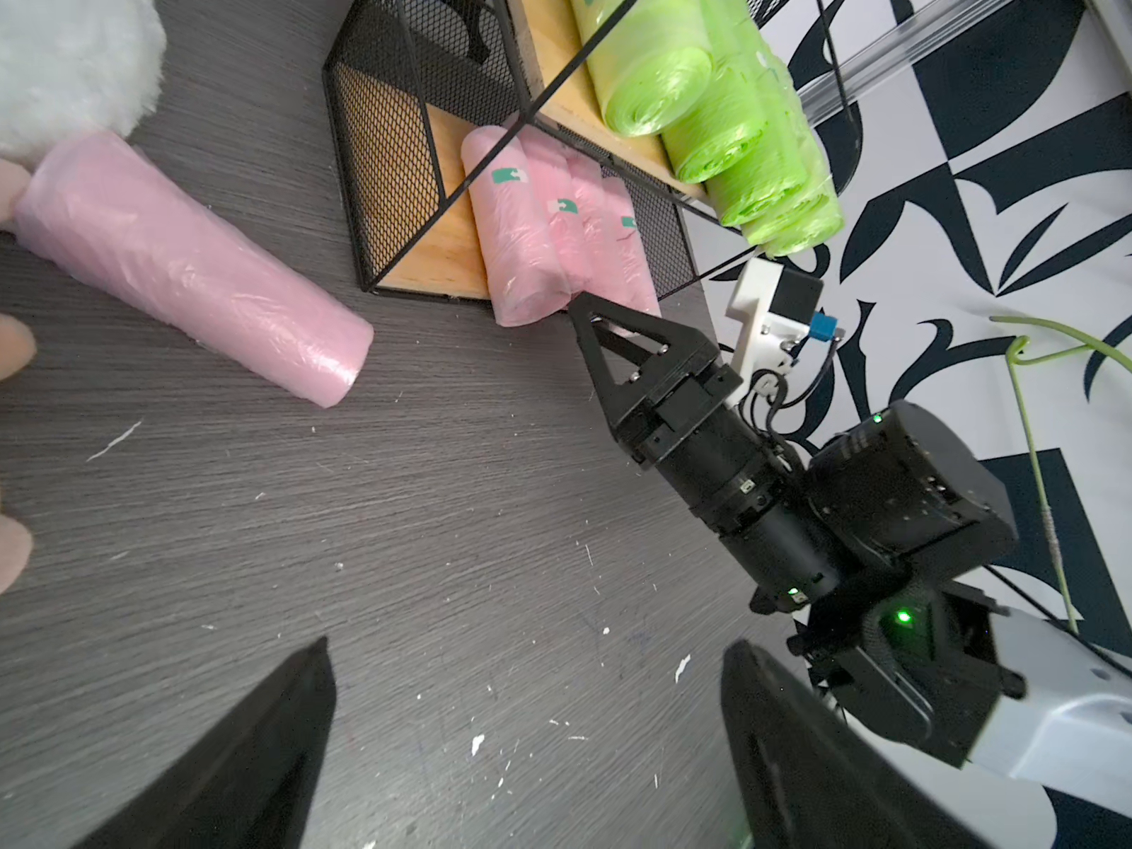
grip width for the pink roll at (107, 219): 4.9 cm
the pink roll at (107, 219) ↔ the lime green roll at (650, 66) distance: 22.8 cm
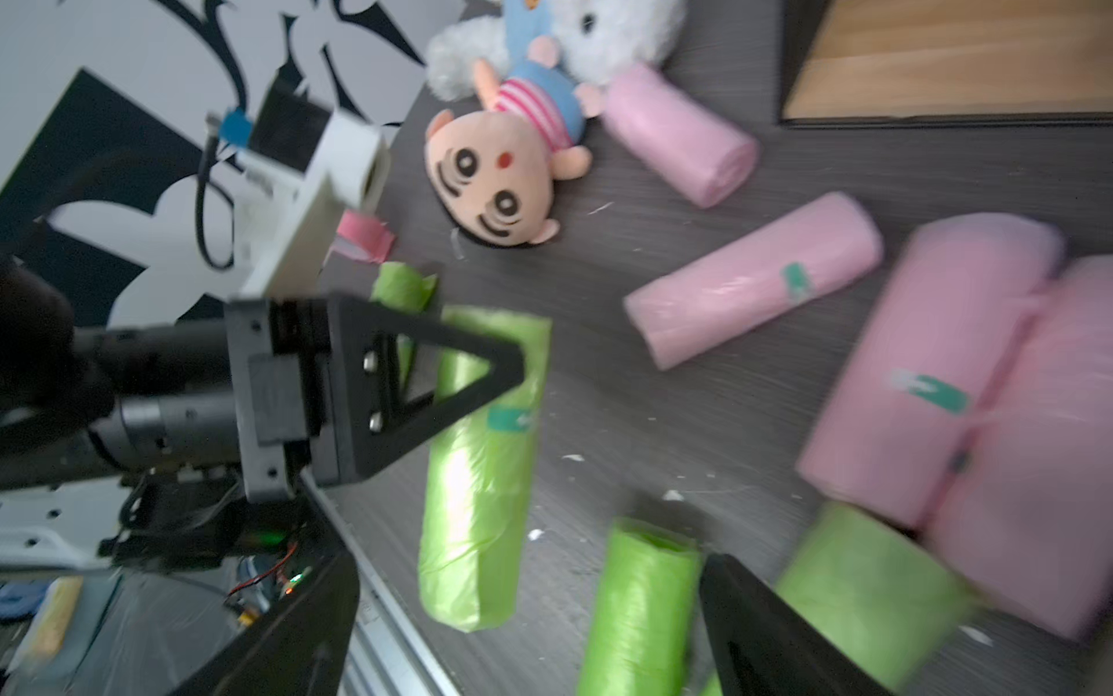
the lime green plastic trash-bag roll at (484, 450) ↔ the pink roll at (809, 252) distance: 20.3 cm
